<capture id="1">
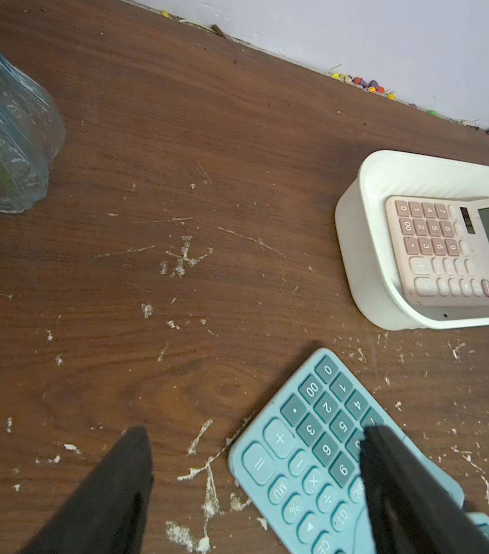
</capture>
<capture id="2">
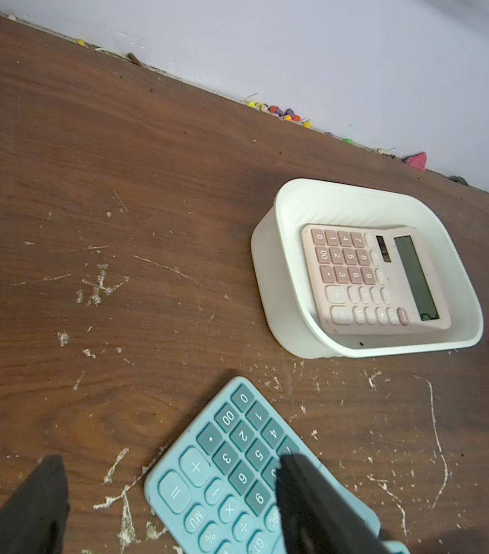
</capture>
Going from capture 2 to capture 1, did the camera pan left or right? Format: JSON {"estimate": "left"}
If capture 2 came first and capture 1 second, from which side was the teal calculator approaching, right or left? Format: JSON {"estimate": "left"}
